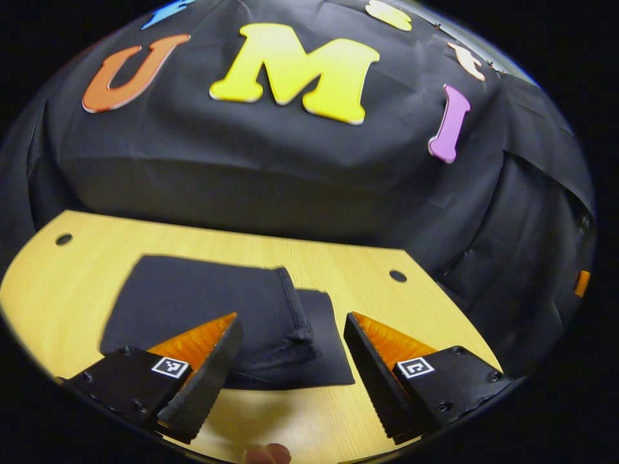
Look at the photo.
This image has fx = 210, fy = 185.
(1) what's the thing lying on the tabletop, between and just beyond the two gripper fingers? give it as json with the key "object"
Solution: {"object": "folded dark cloth"}
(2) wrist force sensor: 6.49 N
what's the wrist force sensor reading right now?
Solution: 6.49 N
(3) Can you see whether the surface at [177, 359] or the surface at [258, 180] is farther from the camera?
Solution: the surface at [258, 180]
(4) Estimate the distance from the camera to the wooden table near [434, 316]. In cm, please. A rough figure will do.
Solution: about 36 centimeters
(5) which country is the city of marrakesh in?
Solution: marrakesh is in morocco.
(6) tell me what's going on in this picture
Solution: a two-fingered gripper is held over a wooden table with some folded dark fabric on it, in front of a black backdrop decorated with colorful letters.
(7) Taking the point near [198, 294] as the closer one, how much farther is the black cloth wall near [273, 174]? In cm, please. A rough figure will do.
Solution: about 16 centimeters
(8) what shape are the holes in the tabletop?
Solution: they're round.
